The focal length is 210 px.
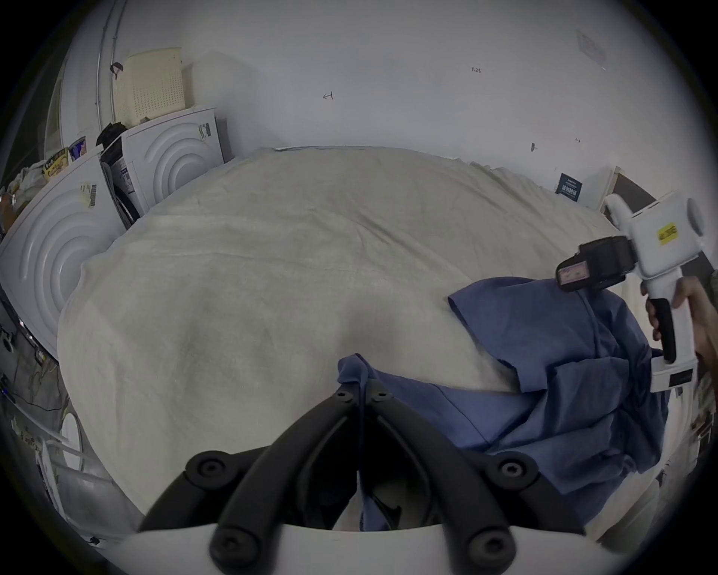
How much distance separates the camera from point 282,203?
350mm

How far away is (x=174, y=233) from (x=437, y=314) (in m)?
0.47

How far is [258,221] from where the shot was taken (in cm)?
30.7

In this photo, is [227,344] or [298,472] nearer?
[298,472]

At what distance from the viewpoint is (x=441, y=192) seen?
1.333 feet

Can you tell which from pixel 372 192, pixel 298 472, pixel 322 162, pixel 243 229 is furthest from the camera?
pixel 322 162

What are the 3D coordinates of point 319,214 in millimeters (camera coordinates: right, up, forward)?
(-62, 115, 315)

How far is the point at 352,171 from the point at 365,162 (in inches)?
4.60

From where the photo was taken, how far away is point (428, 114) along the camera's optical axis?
0.69 metres

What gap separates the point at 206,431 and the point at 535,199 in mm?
850

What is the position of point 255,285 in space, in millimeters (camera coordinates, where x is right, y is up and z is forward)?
(-114, 3, 217)

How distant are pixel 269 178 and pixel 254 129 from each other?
2.502 feet

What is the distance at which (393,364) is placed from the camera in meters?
0.16

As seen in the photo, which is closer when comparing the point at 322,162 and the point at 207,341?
the point at 207,341

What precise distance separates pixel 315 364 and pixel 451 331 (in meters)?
0.12

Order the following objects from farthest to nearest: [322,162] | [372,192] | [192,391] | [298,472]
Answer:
1. [322,162]
2. [372,192]
3. [192,391]
4. [298,472]

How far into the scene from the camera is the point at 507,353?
0.16 metres

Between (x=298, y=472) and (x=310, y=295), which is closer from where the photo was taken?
(x=298, y=472)

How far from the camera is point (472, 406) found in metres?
0.14

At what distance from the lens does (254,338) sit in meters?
0.17

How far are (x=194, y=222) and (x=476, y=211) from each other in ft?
1.82

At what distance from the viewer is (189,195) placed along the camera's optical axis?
461mm

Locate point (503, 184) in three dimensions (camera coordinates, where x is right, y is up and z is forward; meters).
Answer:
(0.452, 0.324, 0.518)
